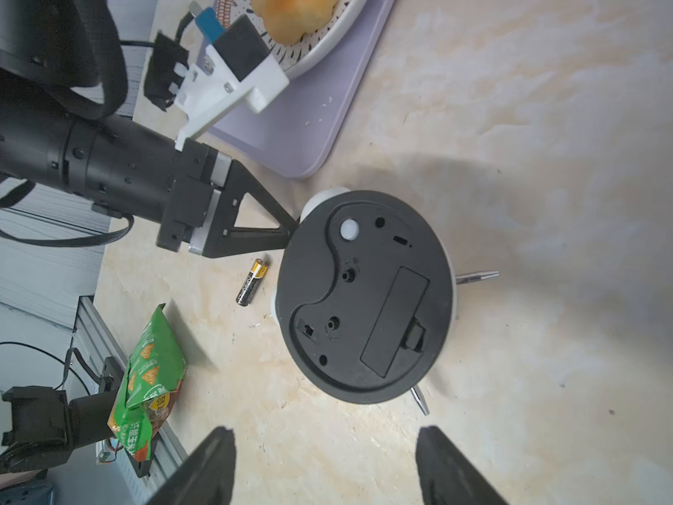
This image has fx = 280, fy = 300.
1. Between the point at (97, 132) and the point at (556, 138), what's the distance? Use inches. Number only.
10.0
2. Which of the point at (230, 59) and the point at (9, 59) is the camera farther from?
point at (230, 59)
3. Could you estimate how much farther the point at (142, 441) is from the camera than the point at (556, 138)? Use inches. Number only.
5.0
4. Estimate depth: the point at (97, 132). Use inches. Number only.
6.1
5. For this image, is the camera closer to the point at (112, 441) or not, when compared with the point at (155, 428)?
no
